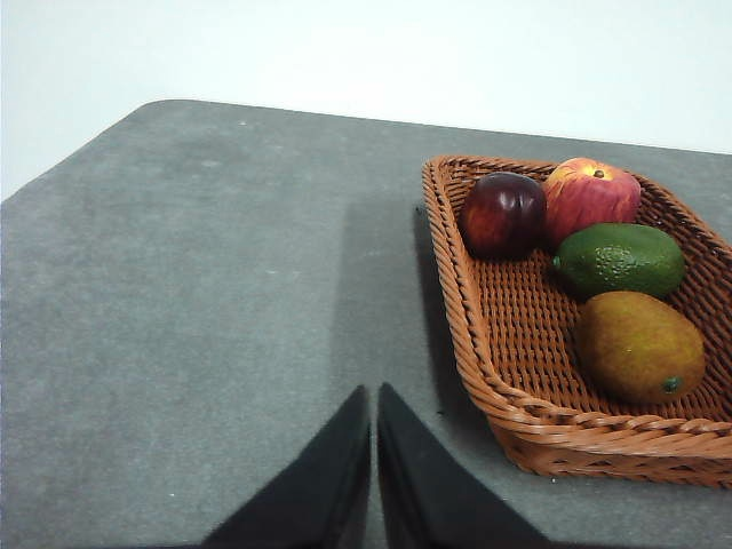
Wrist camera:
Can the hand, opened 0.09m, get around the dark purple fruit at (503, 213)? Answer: Yes
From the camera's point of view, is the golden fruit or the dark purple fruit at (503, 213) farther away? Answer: The dark purple fruit
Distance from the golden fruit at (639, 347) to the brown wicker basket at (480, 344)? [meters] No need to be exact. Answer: 0.09m
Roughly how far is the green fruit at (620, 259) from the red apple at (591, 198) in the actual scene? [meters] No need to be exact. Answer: 0.06m
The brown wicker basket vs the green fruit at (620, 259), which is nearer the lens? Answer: The brown wicker basket
